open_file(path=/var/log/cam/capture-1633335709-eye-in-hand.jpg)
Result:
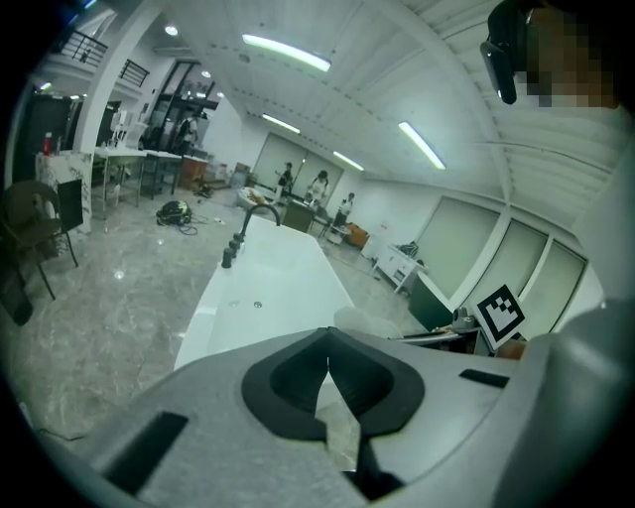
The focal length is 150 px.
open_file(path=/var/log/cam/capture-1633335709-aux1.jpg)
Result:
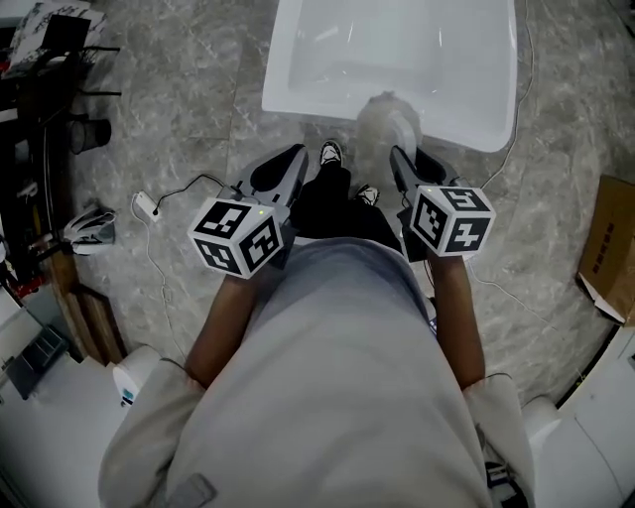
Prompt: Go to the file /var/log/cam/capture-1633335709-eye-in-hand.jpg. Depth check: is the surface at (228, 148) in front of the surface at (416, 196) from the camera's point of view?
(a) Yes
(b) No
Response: (b) No

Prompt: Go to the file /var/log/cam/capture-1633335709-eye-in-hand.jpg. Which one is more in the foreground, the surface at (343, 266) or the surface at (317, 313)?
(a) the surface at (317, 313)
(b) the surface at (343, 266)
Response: (a) the surface at (317, 313)

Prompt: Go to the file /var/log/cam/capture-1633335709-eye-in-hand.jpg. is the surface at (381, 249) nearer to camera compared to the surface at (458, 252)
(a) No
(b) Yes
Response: (a) No

